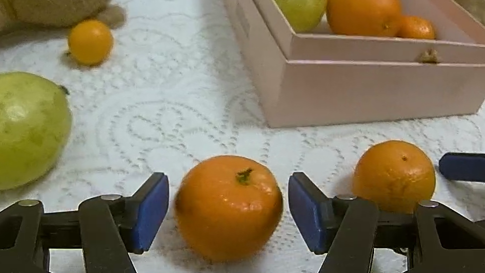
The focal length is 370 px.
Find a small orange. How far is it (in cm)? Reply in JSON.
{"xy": [90, 41], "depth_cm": 25.5}
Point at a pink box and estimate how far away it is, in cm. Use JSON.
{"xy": [375, 55], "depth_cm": 22.0}
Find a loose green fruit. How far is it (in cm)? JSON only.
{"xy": [10, 129], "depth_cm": 15.2}
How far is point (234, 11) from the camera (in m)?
0.328
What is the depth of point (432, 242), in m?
0.071
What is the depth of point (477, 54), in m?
0.238
